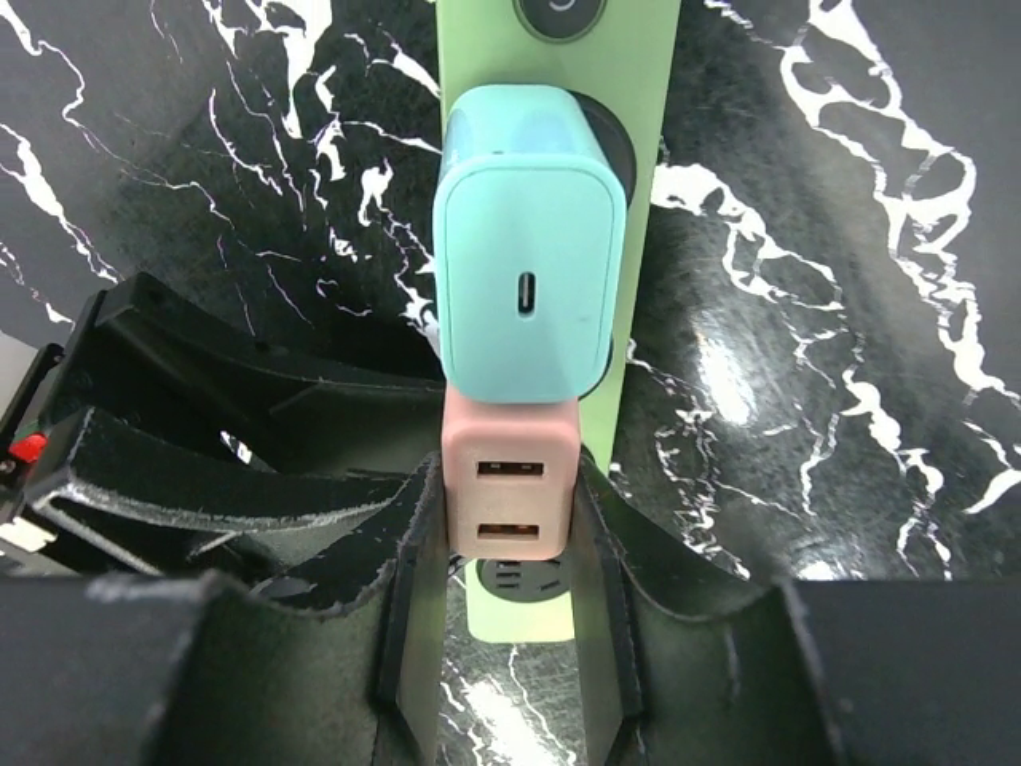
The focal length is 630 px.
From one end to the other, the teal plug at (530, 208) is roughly 0.059 meters.
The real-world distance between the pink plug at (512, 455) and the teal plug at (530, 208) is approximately 0.045 meters.
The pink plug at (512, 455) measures 0.025 meters across.
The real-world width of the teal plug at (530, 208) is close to 0.029 meters.
